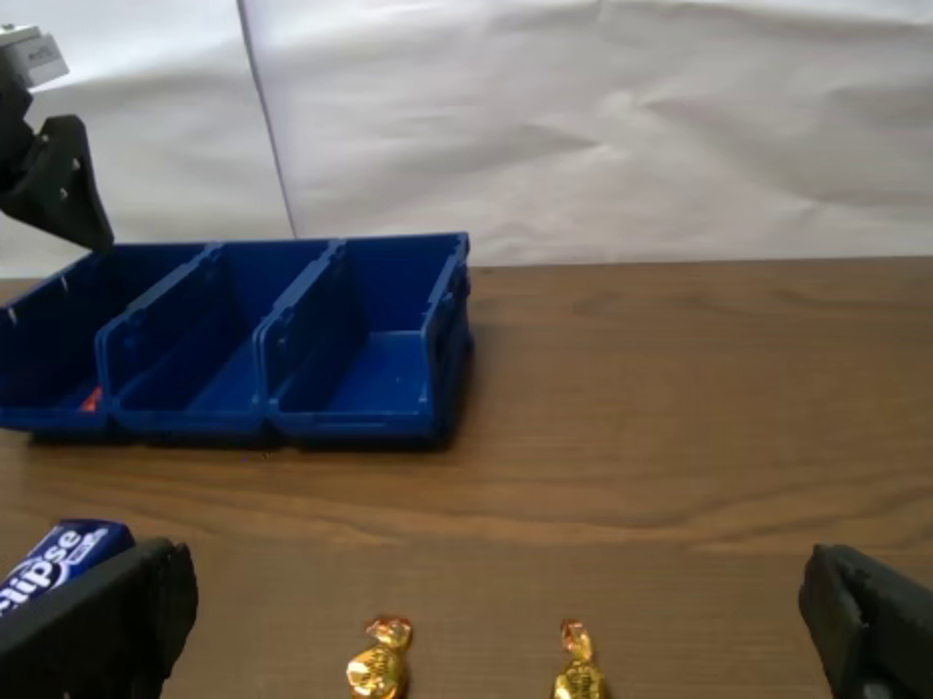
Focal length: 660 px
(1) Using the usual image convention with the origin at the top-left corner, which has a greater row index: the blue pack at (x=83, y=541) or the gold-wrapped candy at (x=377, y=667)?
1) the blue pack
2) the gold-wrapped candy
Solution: 2) the gold-wrapped candy
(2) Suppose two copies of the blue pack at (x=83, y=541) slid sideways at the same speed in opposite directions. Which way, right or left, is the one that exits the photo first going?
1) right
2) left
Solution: 2) left
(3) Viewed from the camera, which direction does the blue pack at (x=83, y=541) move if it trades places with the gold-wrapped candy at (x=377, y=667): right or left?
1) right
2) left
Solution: 1) right
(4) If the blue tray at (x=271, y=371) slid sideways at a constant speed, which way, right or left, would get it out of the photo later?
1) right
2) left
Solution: 1) right
